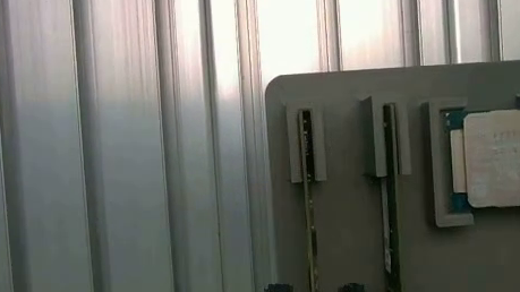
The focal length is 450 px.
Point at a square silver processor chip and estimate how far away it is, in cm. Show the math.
Pixel: (511, 159)
Endpoints: (508, 110), (512, 205)
Size in pixels = sqrt((512 - 508)^2 + (205 - 110)^2) = 95 px
True size ≈ 4.3 cm
Depth = focal length * true size / size in pixels = 450 * 4.3 / 95 = 20.4 cm
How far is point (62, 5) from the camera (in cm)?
21.7
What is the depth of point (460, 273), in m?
0.213
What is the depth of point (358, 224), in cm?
21.1
